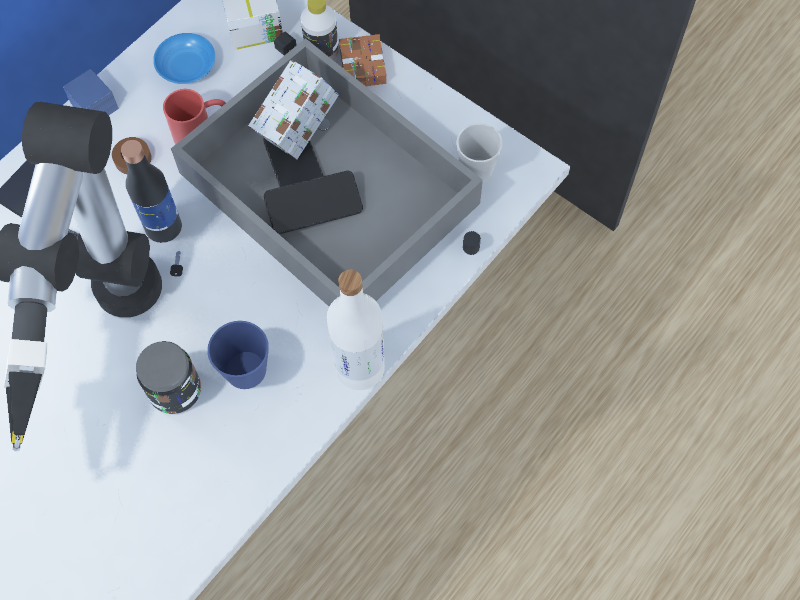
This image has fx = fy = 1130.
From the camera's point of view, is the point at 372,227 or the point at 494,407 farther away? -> The point at 494,407
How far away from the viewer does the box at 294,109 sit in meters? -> About 1.79 m
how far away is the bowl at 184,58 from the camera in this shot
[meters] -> About 1.96 m
